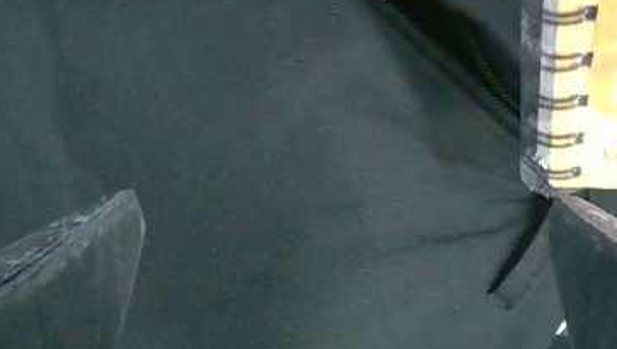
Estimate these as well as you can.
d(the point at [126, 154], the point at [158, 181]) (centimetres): 1.2
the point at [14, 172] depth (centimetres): 20.9
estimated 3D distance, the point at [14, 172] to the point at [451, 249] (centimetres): 13.3
